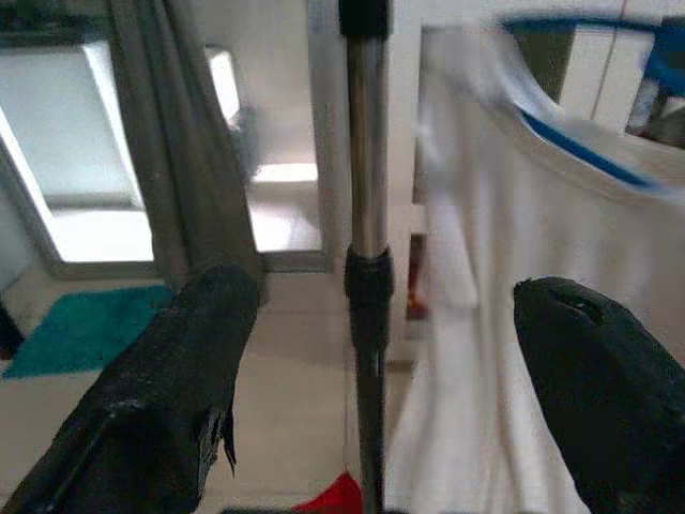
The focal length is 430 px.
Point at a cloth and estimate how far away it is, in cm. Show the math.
Location: (174, 123)
Opposite edges: (130, 154), (228, 131)
Span in the image = √((228 - 130)² + (154 - 131)²) = 101 px
Real span ≈ 22.5 cm
Depth = focal length · real span / span in the image = 430 · 22.5 / 101 = 95.8 cm
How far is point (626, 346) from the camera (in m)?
0.07
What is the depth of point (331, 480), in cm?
83.4
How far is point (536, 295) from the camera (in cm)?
9.0
